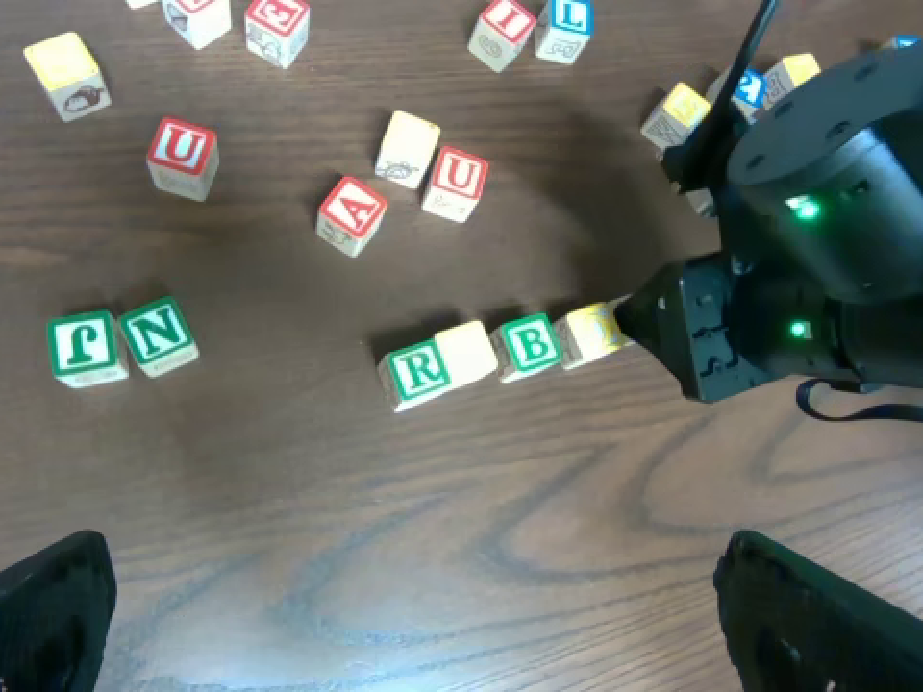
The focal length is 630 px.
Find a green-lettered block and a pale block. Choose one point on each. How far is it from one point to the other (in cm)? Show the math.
Green-lettered block: pixel (156, 329), depth ≈ 31.7 cm
Pale block: pixel (412, 135), depth ≈ 37.6 cm
Gap in the image plane ≈ 17.6 cm
Depth gap = 37.6 − 31.7 = 5.9 cm
Straight-line distance = √(gap in the image plane² + depth gap²) = √(17.6² + 5.9²) = 18.6 cm
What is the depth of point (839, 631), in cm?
6.8
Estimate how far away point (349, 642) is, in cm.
32.7
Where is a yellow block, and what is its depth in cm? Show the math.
Pixel: (62, 60)
Edges: (35, 71), (87, 51)
Size in pixels = √((87 − 35)² + (71 − 51)²) = 56 px
Physical size ≈ 3.0 cm
Distance = focal length × physical size / size in pixels = 630 × 3.0 / 56 = 33.8 cm
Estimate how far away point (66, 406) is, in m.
0.327
